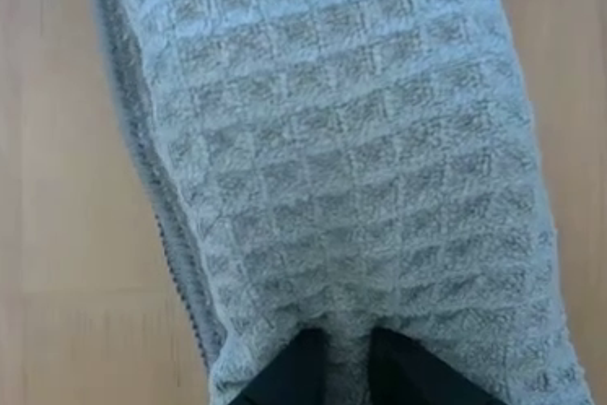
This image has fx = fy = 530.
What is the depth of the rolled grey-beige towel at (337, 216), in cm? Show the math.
True span ≈ 7.3 cm
Opposite edges: (167, 256), (541, 169)
Span in pixels = sqrt((541 - 167)^2 + (256 - 169)^2) = 384 px
Depth = focal length * true span / span in pixels = 530 * 7.3 / 384 = 10.1 cm
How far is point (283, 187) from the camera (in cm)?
9.5
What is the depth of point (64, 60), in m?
0.121
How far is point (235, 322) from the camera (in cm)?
9.9
